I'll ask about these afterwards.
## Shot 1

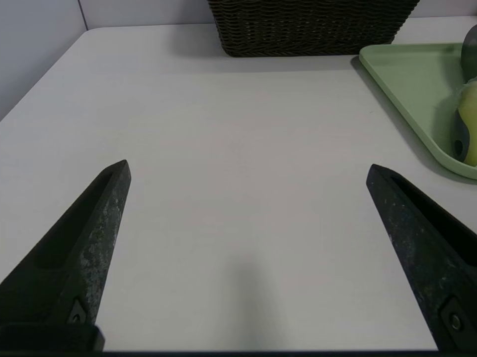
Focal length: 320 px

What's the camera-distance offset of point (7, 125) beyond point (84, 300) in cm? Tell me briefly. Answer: Close to 25.9 cm.
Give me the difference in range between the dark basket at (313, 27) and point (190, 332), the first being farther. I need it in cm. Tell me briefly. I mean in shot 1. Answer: 24.2 cm, approximately.
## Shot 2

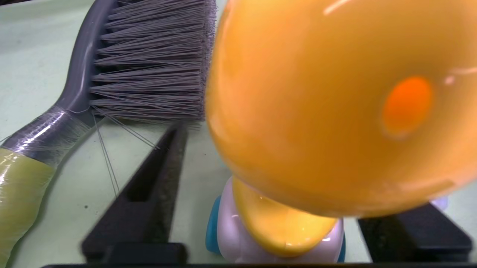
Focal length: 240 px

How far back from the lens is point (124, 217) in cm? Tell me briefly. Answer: About 6.8 cm from the camera.
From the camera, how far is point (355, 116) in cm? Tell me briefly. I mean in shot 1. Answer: Approximately 33.9 cm.
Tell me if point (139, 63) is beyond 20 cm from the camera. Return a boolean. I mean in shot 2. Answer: False
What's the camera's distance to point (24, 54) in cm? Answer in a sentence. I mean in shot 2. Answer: It's about 18.1 cm away.
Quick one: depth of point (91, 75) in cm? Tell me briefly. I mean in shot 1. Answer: Approximately 42.4 cm.
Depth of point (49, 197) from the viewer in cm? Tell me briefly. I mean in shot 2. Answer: About 12.8 cm from the camera.
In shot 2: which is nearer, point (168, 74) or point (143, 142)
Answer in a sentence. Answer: Point (168, 74) is closer.
